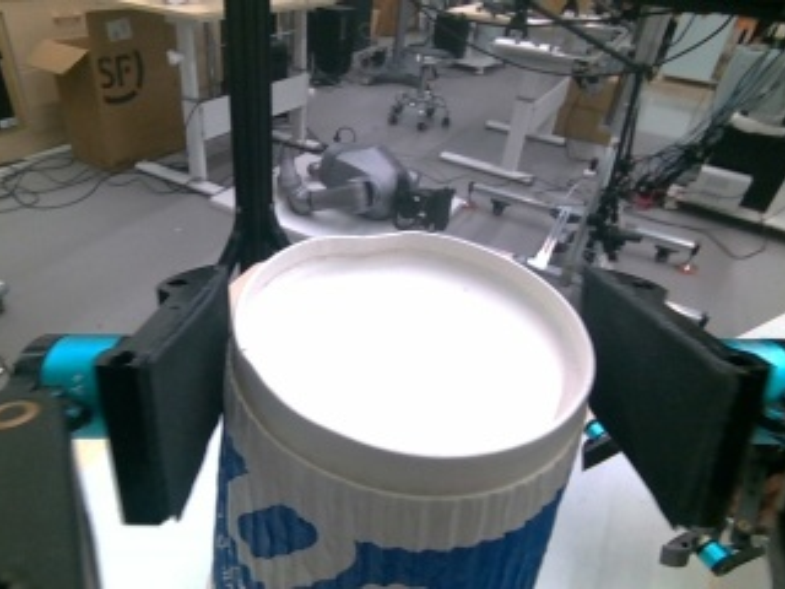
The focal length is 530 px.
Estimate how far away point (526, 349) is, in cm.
9.4
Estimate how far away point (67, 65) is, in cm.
211.7
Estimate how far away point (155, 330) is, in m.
0.076
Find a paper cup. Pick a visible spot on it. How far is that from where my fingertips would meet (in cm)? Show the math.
Where the fingertips would meet: at (401, 329), depth ≈ 11.4 cm
Paper cup: at (410, 371), depth ≈ 8.9 cm
Forward = object depth − fingertip depth = 8.9 − 11.4 = -2.5 cm
Right of the fingertips ≈ 0.0 cm
Down from the fingertips ≈ 0.5 cm
Distance = √(forward² + right² + down²) = √((-2.5)² + 0.0² + 0.5²) = 2.5 cm
